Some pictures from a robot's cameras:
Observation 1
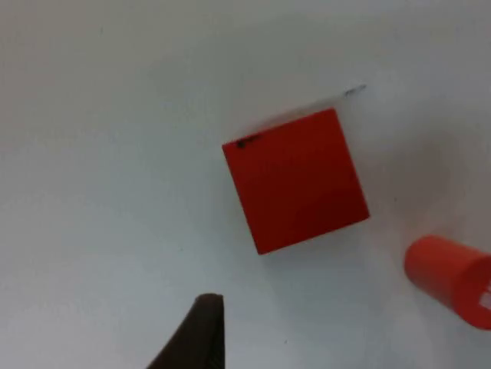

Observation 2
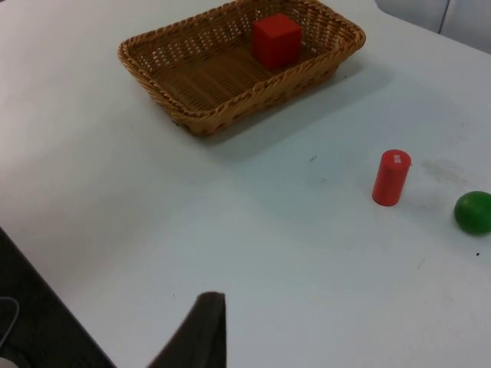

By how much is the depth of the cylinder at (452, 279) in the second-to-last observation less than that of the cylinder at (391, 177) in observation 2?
29.4 centimeters
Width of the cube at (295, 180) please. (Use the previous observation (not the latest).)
4.9 centimeters
